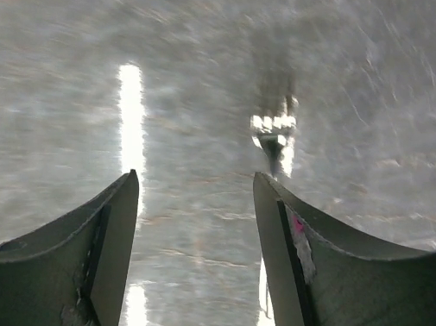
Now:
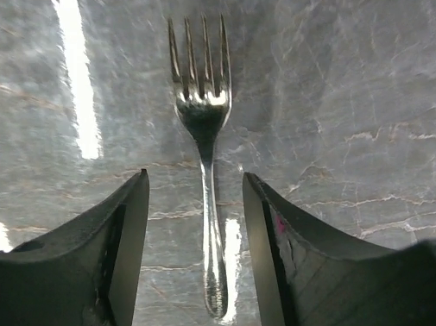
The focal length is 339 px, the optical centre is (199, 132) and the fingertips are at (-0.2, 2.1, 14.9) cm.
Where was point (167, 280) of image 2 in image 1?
[232, 276]
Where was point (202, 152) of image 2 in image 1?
[270, 167]
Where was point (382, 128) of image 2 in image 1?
[405, 157]
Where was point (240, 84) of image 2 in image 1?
[300, 118]
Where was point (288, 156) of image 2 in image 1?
[333, 174]
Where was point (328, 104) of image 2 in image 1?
[363, 136]
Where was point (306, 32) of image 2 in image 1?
[346, 85]
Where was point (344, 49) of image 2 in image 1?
[373, 98]
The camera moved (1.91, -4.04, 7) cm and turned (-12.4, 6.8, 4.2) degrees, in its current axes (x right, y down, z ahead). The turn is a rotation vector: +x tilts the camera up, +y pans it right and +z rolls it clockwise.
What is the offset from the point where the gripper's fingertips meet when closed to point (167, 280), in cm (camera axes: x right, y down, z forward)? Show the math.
Match in image 1: (232, 276)
Lens distortion: small
Without the rotation = (232, 276) rotated by (12.4, -6.8, -4.2) degrees = (198, 194)
Disparity in y = 194 - 280 = -86 px
Pixels from centre = 194 - 132 = 62 px
Depth = (focal length × move down - pixels from centre × move ahead) / disparity = (339 × (-4.04) - 62 × 7) / (-86) = (-1369.56 - 434) / (-86) = -1803.56 / (-86) = 21.0 cm
Right of the camera = (x - centre x) × depth / focal length = (167 - 199) × 21.0 / 339 = -2.0 cm
Down from the camera = (y - centre y) × depth / focal length = (280 - 132) × 21.0 / 339 = 9.2 cm
From the fingertips = (right, down, depth) - fingertips = (-2.0, 9.2, 21.0) - (-0.2, 2.1, 14.9) = (-1.8, 7.1, 6.1) cm
Would closing now pinch that exact spot? no
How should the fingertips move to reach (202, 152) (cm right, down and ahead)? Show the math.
Match in image 1: (270, 167)
Lens distortion: small
Without the rotation = (270, 167) rotated by (12.4, -6.8, -4.2) degrees = (228, 90)
Disparity in y = 90 - 152 = -62 px
Pixels from centre = 90 - 132 = -42 px
Depth = (focal length × move down - pixels from centre × move ahead) / disparity = (339 × (-4.04) - (-42) × 7) / (-62) = (-1369.56 - (-294)) / (-62) = -1075.56 / (-62) = 17.3 cm
Right of the camera = (x - centre x) × depth / focal length = (202 - 199) × 17.3 / 339 = 0.2 cm
Down from the camera = (y - centre y) × depth / focal length = (152 - 132) × 17.3 / 339 = 1.0 cm
From the fingertips = (right, down, depth) - fingertips = (0.2, 1.0, 17.3) - (-0.2, 2.1, 14.9) = (0.4, -1.1, 2.4) cm
Would closing now pinch that exact spot? no
